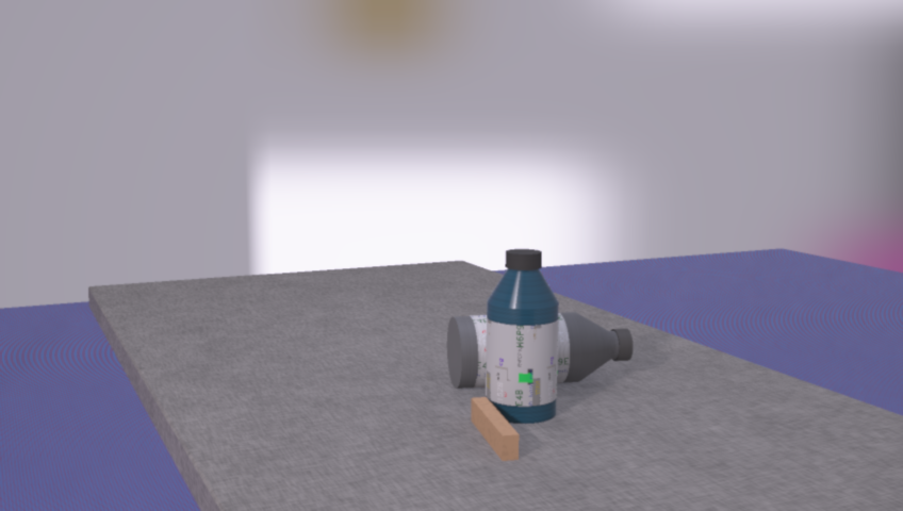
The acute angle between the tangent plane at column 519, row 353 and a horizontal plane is 90°.
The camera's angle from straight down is 81°.
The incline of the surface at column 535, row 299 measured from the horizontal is 58°.
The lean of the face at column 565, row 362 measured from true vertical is 10°.
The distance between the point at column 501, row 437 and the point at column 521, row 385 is 8cm.
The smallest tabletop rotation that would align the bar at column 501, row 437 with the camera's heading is 13°.
